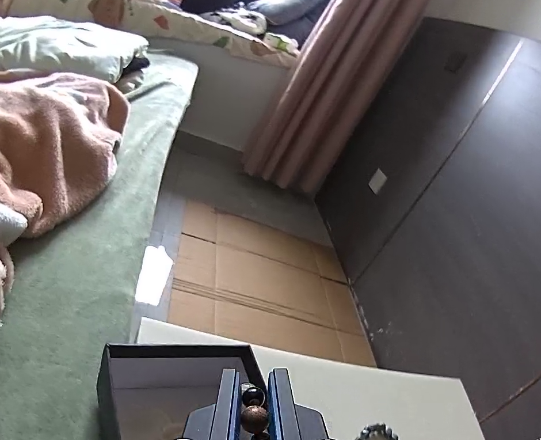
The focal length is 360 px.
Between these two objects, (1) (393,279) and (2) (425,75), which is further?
(2) (425,75)

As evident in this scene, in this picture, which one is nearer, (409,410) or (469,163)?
(409,410)

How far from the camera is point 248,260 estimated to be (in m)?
1.202

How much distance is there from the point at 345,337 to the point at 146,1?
5.328 feet

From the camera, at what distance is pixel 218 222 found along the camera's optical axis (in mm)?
1308

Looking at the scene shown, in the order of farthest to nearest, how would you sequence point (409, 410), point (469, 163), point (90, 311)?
point (469, 163) → point (409, 410) → point (90, 311)

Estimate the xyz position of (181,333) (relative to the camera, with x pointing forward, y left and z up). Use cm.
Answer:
(28.7, 7.7, -9.6)

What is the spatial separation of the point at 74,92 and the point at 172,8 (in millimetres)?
1260

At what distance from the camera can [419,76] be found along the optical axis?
1355mm

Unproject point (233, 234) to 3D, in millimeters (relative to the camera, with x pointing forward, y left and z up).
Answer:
(1289, 133, -51)

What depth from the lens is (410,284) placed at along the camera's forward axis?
1.051 meters

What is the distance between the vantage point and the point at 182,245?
43.55 inches

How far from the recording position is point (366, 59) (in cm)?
145.5

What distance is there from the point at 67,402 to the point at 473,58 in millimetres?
1454

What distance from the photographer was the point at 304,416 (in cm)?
8.8

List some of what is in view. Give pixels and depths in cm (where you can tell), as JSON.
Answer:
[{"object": "mixed-bead bracelet", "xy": [254, 420]}, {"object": "open box", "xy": [156, 376], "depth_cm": 21.8}]

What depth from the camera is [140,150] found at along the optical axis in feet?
1.754

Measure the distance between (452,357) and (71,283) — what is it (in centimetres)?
88.6
